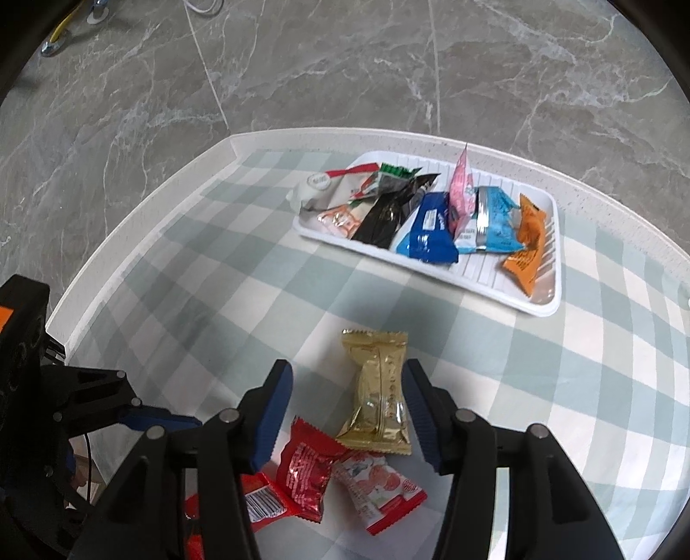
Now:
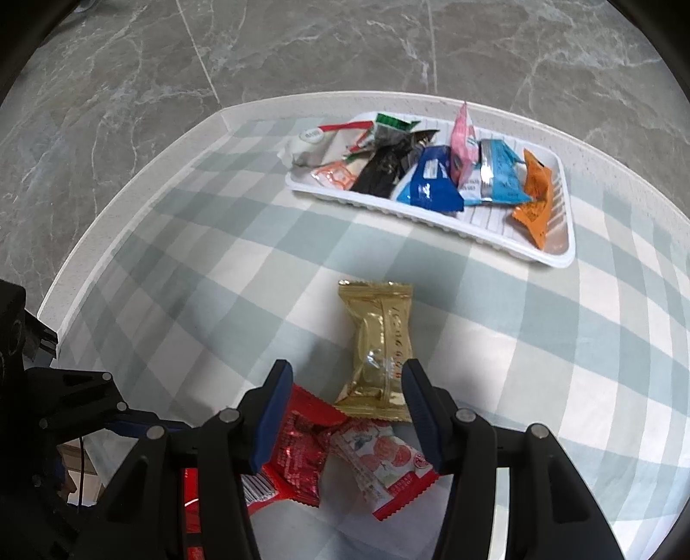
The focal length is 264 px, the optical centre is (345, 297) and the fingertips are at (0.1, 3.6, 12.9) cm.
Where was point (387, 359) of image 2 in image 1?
[382, 400]
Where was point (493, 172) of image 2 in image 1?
[488, 221]
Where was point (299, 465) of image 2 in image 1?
[304, 487]
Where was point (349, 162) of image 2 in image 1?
[353, 206]
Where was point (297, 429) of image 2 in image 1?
[304, 458]
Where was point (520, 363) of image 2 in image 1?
[501, 403]
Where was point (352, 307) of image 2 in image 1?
[353, 354]
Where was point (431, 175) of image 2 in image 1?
[430, 226]
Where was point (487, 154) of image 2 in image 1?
[484, 202]
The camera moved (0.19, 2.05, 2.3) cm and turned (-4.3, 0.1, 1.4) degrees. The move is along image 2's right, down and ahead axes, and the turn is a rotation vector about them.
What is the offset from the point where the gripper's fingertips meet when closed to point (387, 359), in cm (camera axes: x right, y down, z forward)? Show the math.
In image 1: (382, 400)
Lens distortion: too large to triangulate
Depth by eye ≈ 14.5 cm
Right of the camera = (x - centre x) × depth / focal length = (387 - 345) × 14.5 / 264 = 2.3 cm
Down from the camera = (y - centre y) × depth / focal length = (359 - 297) × 14.5 / 264 = 3.4 cm
Offset = (right, down, depth) - fingertips = (2.3, 3.4, 14.5) - (0.1, 3.6, 12.9) = (2.2, -0.2, 1.6) cm
Is that point where the fingertips would close? no
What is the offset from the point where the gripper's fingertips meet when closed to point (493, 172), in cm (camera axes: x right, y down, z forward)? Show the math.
In image 1: (488, 221)
Lens distortion: too large to triangulate
Depth by eye ≈ 19.0 cm
Right of the camera ≈ 13.2 cm
Down from the camera ≈ -11.2 cm
Offset = (right, down, depth) - fingertips = (13.2, -11.2, 19.0) - (0.1, 3.6, 12.9) = (13.1, -14.8, 6.1) cm
Is that point where the fingertips would close? no
